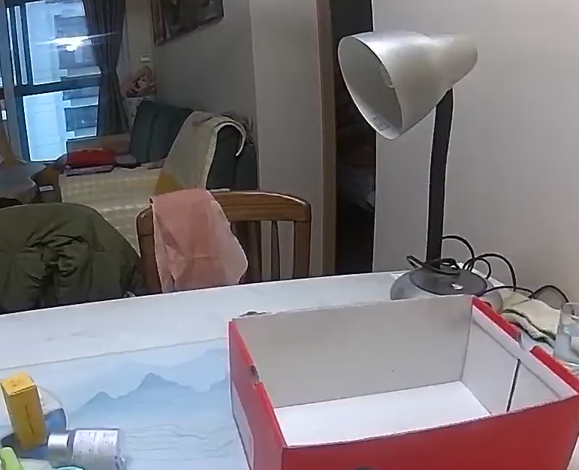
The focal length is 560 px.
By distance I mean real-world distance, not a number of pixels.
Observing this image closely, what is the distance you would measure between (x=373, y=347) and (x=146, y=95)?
4.700 metres

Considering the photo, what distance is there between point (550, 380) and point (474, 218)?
69.4cm

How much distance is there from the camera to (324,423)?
0.558 meters

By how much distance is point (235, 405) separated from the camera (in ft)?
1.803

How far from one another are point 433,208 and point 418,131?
17.88 inches

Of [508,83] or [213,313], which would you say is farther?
[508,83]

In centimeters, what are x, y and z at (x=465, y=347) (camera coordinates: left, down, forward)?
(-21.1, 12.4, 63.2)

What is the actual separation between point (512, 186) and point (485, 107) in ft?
0.541

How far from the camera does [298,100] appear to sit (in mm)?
2449

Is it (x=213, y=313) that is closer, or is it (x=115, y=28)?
(x=213, y=313)

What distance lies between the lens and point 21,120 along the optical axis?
15.393ft

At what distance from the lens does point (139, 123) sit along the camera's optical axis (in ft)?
14.721

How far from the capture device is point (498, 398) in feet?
1.854

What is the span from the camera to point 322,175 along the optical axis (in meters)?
2.580

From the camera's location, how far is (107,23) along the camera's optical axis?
4.661m

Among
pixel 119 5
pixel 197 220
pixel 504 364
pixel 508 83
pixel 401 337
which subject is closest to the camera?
pixel 504 364

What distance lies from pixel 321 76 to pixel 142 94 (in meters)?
2.883

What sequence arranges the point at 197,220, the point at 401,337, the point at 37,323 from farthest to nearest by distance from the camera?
the point at 197,220
the point at 37,323
the point at 401,337

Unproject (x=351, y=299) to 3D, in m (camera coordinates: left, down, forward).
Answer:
(-0.098, 0.100, 0.884)

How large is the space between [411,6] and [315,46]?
1231 millimetres

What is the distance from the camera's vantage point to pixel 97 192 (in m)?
2.740

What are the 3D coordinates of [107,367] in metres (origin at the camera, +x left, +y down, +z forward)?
(0.227, 0.165, 0.663)

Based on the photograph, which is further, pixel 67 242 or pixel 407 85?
pixel 67 242
